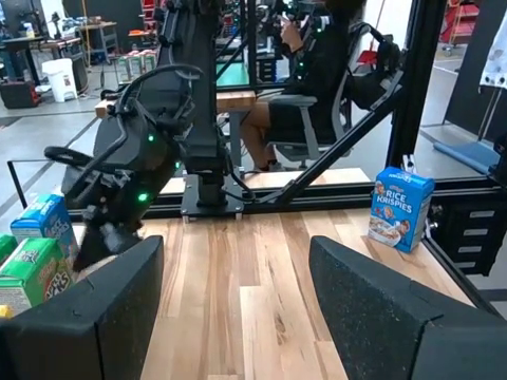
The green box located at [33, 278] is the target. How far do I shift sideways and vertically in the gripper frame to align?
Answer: left: 18.7 cm; down: 14.0 cm
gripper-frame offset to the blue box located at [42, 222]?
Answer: left: 21.5 cm; down: 12.0 cm; forward: 28.0 cm
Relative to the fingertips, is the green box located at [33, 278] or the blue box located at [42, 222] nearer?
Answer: green box
